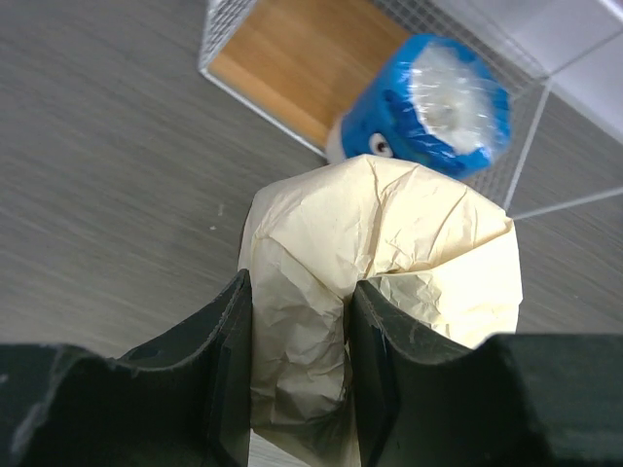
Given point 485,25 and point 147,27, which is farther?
point 485,25

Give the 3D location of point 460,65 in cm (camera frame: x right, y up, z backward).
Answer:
(11.0, 12.6, -28.2)

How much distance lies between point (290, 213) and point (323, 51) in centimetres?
33.3

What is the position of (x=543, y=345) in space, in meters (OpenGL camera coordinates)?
(0.021, -0.010, -0.035)

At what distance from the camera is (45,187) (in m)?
0.287

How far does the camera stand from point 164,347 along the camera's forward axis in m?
0.076

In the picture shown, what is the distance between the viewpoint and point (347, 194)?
12.1cm

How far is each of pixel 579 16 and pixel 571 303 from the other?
1.148ft

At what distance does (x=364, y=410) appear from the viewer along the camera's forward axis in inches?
3.92

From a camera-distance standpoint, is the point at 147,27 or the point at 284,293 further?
the point at 147,27

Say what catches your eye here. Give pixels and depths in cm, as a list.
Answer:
- crumpled paper (389, 252): 12.3 cm

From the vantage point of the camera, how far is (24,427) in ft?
0.101

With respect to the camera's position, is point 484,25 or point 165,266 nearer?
point 165,266

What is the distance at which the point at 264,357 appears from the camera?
11.8cm

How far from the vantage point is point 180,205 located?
12.64 inches

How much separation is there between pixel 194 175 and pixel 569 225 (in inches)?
18.38

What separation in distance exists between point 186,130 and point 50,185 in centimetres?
11.4

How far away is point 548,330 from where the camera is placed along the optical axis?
444 mm
